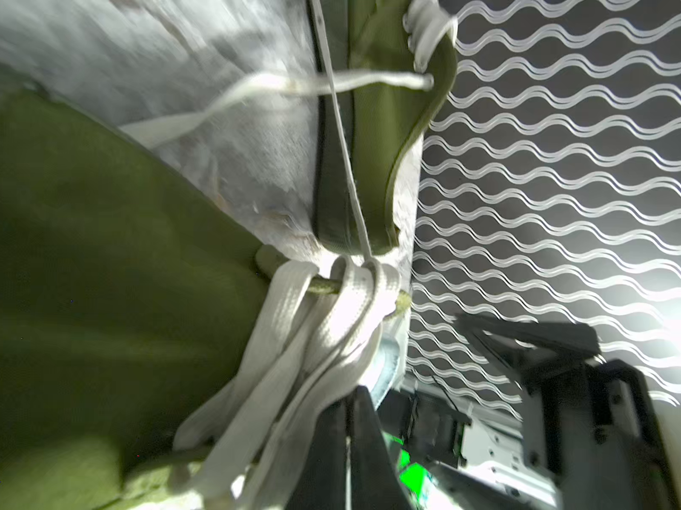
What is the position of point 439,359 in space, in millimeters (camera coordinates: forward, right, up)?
(753, 261, -255)

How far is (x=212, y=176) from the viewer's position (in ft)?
0.453

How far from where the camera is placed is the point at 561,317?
579mm

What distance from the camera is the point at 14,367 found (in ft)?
0.244

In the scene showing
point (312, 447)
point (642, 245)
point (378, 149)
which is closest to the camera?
point (312, 447)

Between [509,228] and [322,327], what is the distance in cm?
58.7

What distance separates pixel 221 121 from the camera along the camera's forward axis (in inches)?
5.37

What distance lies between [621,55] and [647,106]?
3.33 inches

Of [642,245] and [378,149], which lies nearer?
[378,149]

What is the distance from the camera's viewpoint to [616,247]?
495 millimetres

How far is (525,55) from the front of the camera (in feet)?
1.485

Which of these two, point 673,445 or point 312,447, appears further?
point 673,445

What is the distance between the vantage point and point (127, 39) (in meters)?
0.097

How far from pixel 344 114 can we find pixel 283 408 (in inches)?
6.60

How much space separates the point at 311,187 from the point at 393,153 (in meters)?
0.067

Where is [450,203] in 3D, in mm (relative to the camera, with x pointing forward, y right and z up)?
(593, 235, 104)

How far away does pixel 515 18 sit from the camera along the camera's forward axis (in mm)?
442

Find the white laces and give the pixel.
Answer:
[302, 336]
